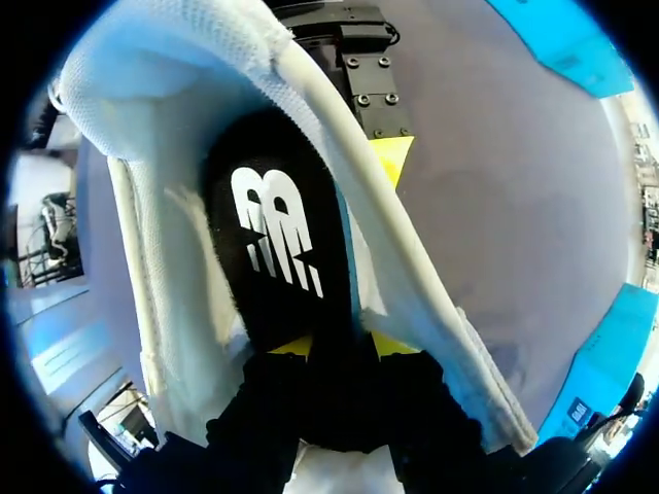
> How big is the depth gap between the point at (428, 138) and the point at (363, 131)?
0.042 metres
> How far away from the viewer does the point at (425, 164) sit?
0.117 metres
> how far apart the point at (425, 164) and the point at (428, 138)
0.018 metres
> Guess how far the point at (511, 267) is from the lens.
0.128 metres
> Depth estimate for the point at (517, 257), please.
0.127 metres
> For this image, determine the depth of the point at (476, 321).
0.134 metres
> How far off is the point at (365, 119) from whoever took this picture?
0.071 metres
